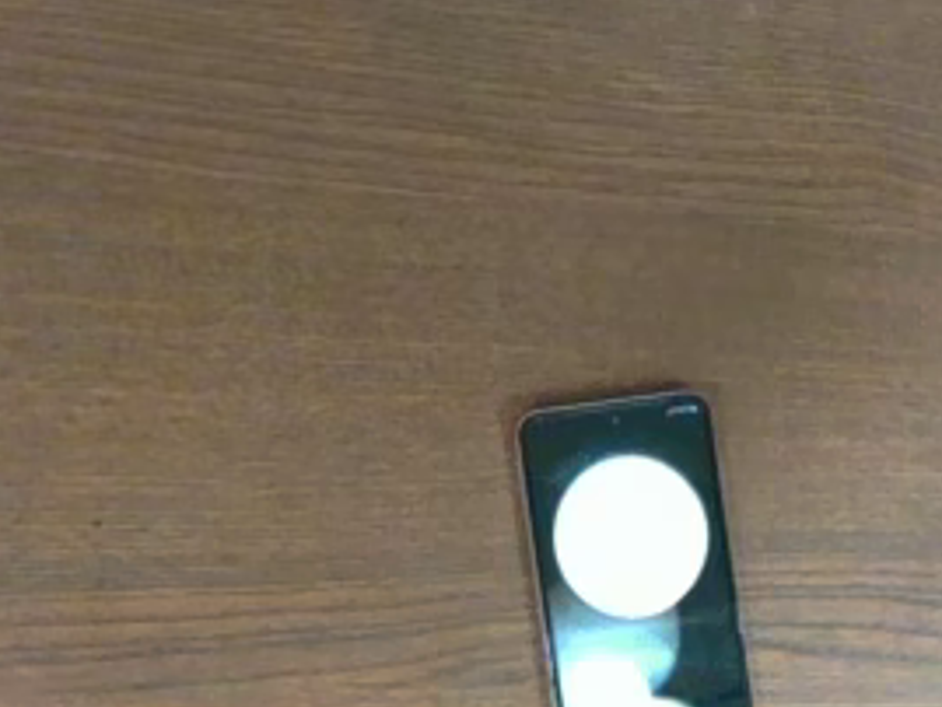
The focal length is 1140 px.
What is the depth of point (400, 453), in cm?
39.1
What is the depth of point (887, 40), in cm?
45.2
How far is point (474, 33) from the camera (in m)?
0.412
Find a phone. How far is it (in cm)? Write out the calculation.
Location: (614, 453)
Endpoints: (548, 650), (735, 624)
Apparent size = √((735 - 548)² + (650 - 624)²) = 189 px
True size ≈ 6.8 cm
Distance from the camera = focal length × true size / apparent size = 1140 × 6.8 / 189 = 41.0 cm
